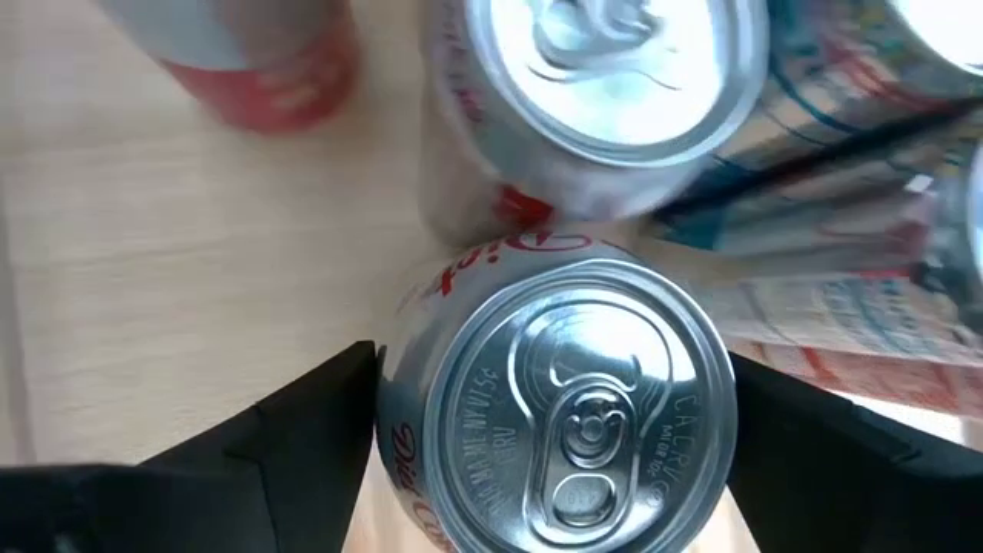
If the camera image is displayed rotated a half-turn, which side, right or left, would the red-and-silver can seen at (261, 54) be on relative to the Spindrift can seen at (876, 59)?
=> right
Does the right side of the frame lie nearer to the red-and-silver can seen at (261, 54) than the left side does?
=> no
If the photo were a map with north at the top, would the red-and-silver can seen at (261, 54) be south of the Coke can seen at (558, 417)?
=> no
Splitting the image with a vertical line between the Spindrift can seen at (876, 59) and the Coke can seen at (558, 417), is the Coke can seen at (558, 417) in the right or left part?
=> left
